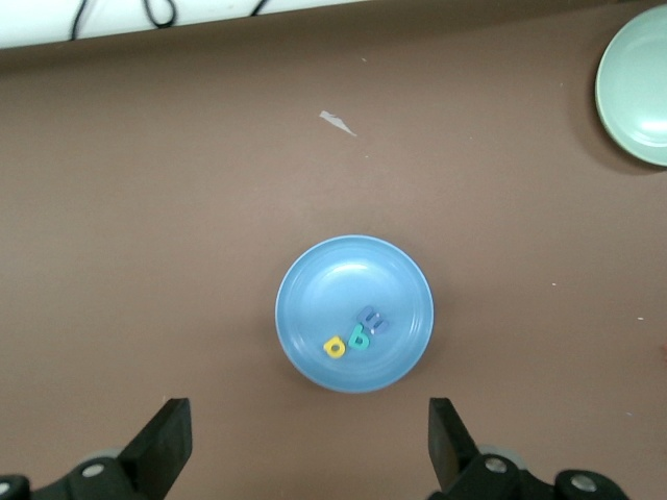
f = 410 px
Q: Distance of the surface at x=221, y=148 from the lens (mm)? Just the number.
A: 525
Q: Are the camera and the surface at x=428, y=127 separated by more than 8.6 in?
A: Yes
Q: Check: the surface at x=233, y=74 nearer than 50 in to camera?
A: Yes
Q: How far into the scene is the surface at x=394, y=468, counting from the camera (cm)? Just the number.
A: 53.5
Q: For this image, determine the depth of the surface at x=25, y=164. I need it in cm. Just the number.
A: 52.6
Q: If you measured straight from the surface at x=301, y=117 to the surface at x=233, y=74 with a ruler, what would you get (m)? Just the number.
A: 0.104
